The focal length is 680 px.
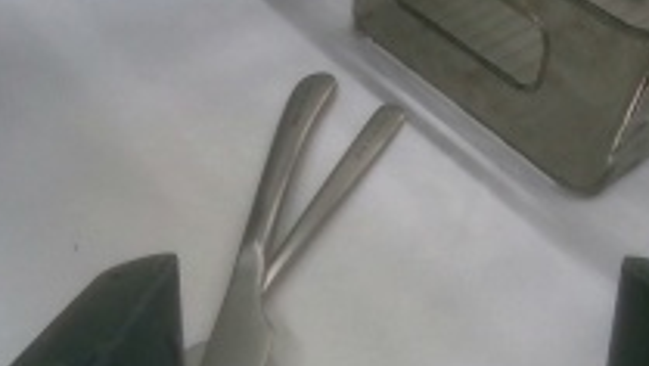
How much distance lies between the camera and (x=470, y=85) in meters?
0.285

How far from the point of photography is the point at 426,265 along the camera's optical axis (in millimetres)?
245

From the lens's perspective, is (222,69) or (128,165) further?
(222,69)

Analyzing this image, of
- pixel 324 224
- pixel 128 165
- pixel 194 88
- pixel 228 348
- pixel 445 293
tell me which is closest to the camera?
pixel 228 348

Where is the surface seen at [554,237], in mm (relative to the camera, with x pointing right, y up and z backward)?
(87, -21, -252)

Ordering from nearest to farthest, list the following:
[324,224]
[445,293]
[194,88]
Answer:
[445,293] → [324,224] → [194,88]

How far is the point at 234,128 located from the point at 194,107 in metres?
0.024

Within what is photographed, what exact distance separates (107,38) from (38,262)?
0.136 m

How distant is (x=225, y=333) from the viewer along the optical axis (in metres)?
0.214

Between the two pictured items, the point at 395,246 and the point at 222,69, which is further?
the point at 222,69

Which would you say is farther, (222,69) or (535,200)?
(222,69)

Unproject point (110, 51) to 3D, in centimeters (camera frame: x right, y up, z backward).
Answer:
(-10.4, 6.3, -33.6)

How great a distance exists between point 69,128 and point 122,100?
1.05 inches

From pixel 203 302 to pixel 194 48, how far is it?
0.483 feet

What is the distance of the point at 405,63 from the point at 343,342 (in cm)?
14.8

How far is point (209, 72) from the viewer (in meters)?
0.322

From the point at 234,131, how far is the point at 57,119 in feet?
0.263

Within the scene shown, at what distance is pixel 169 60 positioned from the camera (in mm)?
330

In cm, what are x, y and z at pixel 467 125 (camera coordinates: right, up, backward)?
(6.1, 2.4, -29.3)

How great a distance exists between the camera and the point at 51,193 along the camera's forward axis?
0.274 meters

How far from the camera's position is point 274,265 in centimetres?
24.2

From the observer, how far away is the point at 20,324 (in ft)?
0.764

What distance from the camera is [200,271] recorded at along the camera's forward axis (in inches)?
9.68
